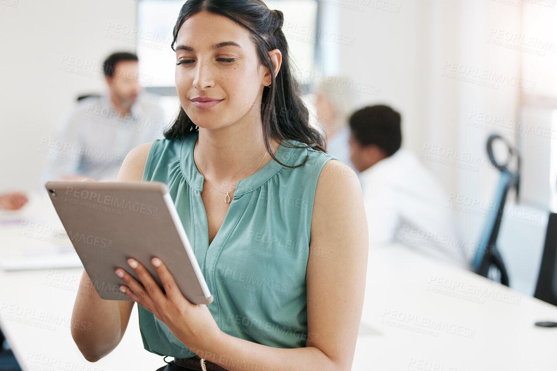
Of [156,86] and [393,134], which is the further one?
[156,86]

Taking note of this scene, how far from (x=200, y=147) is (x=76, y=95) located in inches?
151

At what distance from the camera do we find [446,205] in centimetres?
324

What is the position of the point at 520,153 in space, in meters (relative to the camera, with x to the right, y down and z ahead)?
(1.69, -0.22, 4.50)

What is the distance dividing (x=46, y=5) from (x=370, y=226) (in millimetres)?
3258

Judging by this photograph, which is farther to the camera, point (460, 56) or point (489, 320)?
point (460, 56)

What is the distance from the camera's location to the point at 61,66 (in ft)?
16.0

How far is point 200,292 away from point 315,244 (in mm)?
298

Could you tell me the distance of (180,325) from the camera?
1074 mm

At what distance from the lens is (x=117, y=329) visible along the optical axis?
4.39 ft

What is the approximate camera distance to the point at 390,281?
235 centimetres

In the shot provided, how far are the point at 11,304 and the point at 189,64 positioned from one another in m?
1.15

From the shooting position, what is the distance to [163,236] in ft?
3.24

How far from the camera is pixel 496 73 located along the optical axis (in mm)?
4659

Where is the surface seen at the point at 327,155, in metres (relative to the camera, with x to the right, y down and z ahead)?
(0.10, -0.06, 1.37)

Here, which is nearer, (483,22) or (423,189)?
(423,189)

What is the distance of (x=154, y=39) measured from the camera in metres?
5.19

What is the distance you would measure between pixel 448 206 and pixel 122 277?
2.46m

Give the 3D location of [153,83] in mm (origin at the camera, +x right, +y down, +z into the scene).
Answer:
(-1040, -848, 5353)

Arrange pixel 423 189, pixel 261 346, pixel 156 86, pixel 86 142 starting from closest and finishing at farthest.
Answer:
pixel 261 346, pixel 423 189, pixel 86 142, pixel 156 86

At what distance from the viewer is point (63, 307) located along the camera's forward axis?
200 cm

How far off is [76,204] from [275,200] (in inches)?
16.6

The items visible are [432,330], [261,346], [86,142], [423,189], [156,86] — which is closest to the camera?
[261,346]
